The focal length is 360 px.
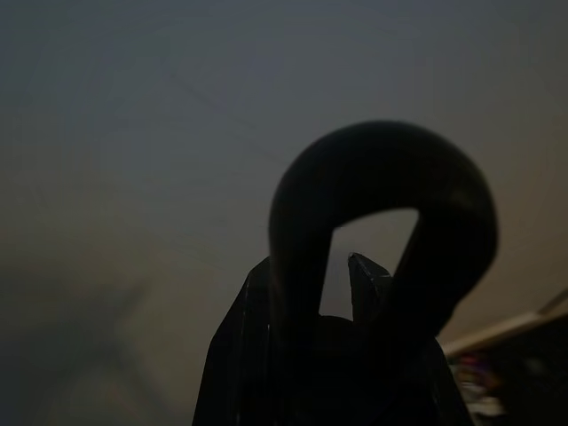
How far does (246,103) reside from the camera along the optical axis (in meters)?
0.224

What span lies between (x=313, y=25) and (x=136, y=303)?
0.844 feet

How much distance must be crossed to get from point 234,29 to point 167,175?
10.0 cm

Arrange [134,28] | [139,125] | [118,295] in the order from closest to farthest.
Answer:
[134,28], [139,125], [118,295]

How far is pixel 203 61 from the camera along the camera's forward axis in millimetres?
199

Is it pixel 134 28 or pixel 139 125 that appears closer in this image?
pixel 134 28

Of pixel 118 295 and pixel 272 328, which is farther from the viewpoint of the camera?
pixel 118 295

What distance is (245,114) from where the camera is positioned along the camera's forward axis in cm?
22.8

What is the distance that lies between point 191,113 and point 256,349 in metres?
0.178

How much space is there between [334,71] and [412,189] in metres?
0.168

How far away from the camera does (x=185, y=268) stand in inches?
11.84

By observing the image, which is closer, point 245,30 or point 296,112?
point 245,30

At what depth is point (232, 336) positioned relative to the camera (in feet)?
0.237

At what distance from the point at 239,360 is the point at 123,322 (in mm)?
297

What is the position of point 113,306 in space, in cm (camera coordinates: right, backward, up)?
(-14.7, -30.2, -7.9)

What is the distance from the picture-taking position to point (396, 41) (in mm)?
228

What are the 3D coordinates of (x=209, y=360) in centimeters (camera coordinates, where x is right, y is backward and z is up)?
(-1.6, -7.1, -2.9)

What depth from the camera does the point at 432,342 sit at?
0.074 m

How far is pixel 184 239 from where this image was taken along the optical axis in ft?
0.917

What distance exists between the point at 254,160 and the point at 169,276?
126 mm

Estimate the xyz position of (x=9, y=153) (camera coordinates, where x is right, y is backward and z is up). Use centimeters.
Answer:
(-15.2, -19.6, 3.2)

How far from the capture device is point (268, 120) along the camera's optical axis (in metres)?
0.236

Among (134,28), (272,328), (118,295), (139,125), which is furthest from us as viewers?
(118,295)
